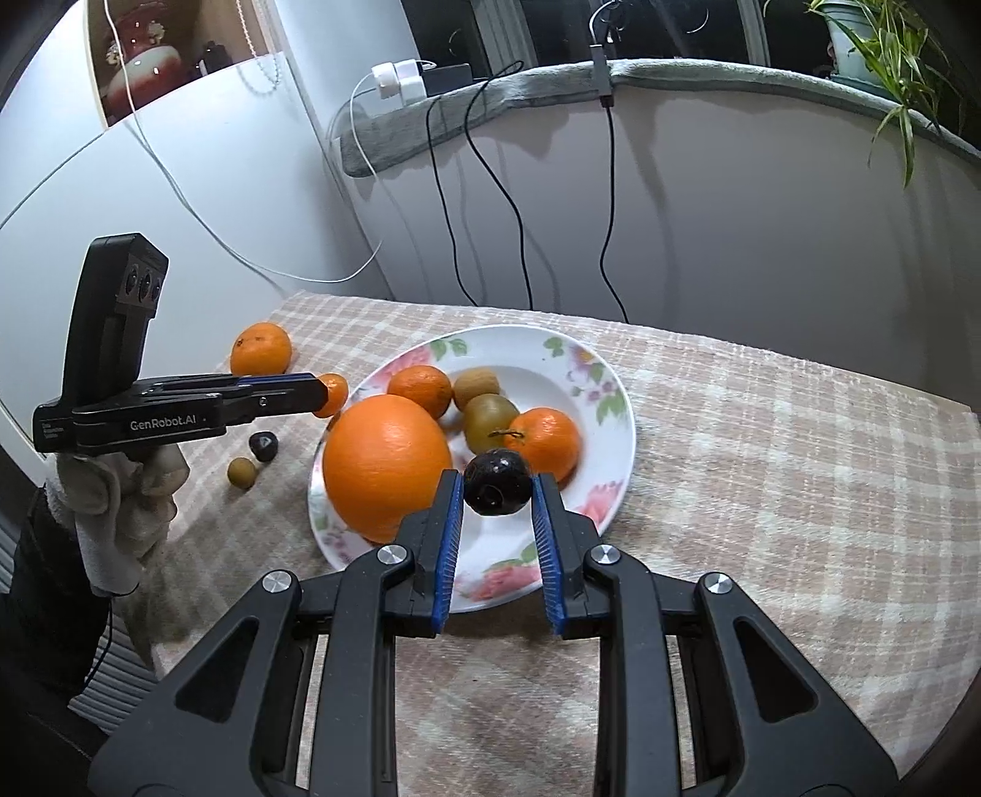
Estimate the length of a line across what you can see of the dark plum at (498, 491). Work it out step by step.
Actual span ≈ 2.3 cm
Edge pixels: (498, 449), (498, 516)
Span in pixels = 516 - 449 = 67 px
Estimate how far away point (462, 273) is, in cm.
56.3
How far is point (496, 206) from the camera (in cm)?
44.7
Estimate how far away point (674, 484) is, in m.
0.17
